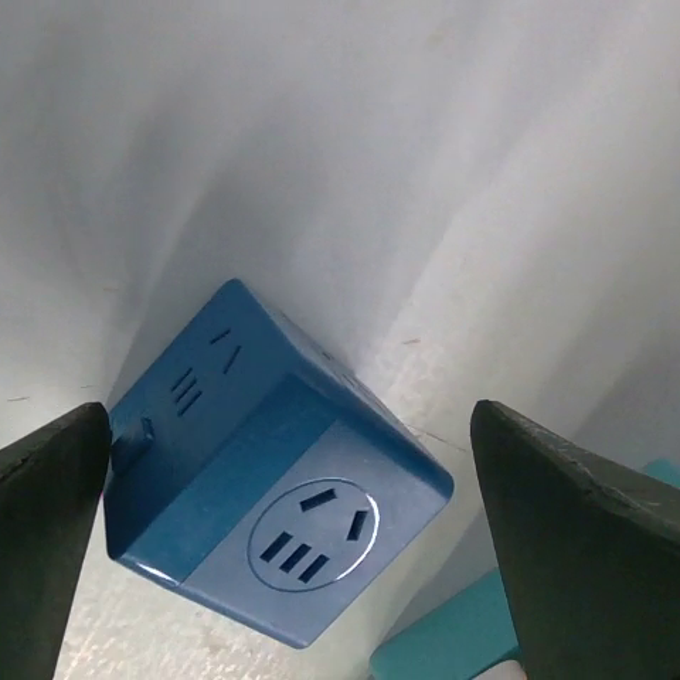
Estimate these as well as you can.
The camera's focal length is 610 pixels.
Which way is the teal power strip near (461, 641) from the fingertips, left or right, and how far?
Answer: right 0.066 m
Guess how far the teal power strip near (461, 641) is from the lens.
Answer: 0.239 m
